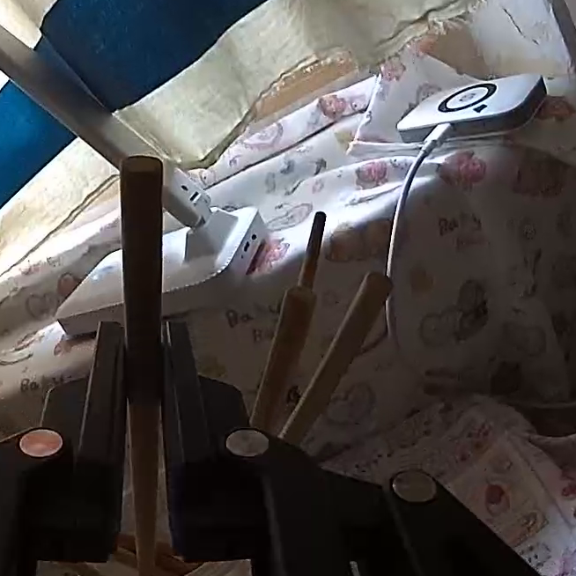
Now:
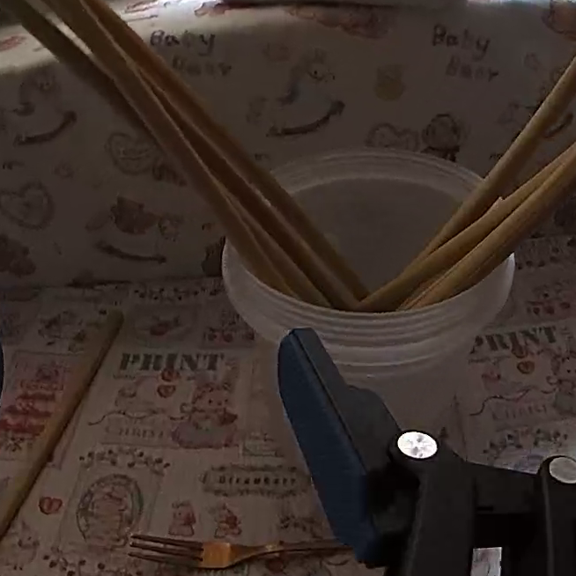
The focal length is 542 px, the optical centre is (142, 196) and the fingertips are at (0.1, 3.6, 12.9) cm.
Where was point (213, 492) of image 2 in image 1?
out of view
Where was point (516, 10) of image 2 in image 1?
[295, 266]
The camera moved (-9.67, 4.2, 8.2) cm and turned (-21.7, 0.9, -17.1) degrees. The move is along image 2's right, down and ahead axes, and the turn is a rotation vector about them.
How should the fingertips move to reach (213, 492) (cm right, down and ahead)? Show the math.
Match in image 1: out of view, so can't triangulate
Depth by eye ≈ 19.5 cm
Right of the camera ≈ 2.9 cm
Down from the camera ≈ 12.0 cm
From the fingertips = (right, down, depth) - fingertips = (2.9, 12.0, 19.5) - (0.1, 3.6, 12.9) = (2.8, 8.4, 6.6) cm
Is that point where the fingertips would close? no
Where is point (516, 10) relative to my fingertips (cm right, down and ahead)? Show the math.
Match in image 1: (295, 266)
Lens distortion: too large to triangulate
Depth by eye ≈ 20.1 cm
Right of the camera ≈ 17.8 cm
Down from the camera ≈ -8.9 cm
From the fingertips = (right, down, depth) - fingertips = (17.8, -8.9, 20.1) - (0.1, 3.6, 12.9) = (17.7, -12.5, 7.2) cm
Is that point where the fingertips would close? no
